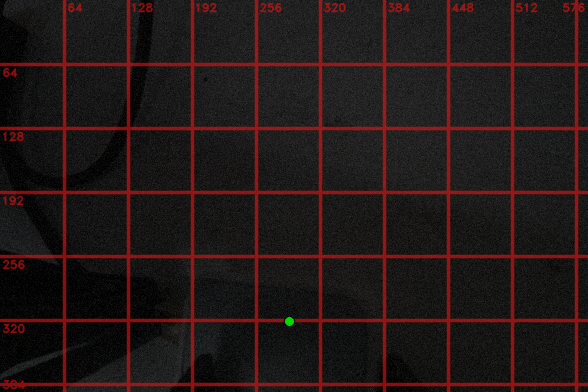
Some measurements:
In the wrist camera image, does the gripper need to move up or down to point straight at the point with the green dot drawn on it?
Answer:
up
